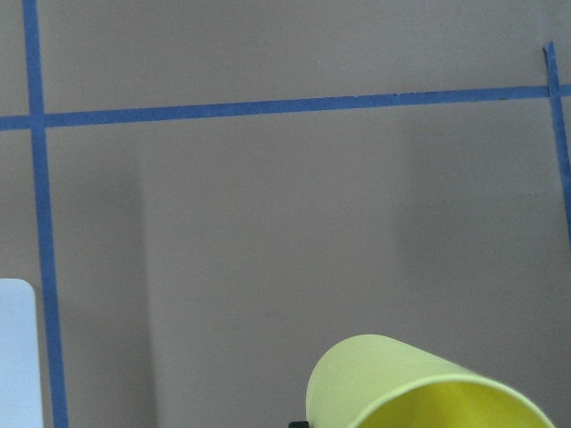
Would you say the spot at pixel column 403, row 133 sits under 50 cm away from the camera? Yes
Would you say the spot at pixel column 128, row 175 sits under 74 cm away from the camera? Yes
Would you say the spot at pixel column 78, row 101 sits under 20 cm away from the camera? No
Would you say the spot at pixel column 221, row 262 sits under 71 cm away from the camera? Yes
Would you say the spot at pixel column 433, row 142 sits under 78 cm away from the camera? Yes
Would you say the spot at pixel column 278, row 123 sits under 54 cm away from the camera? Yes
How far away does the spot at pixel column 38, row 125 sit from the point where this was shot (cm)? 32.4 cm
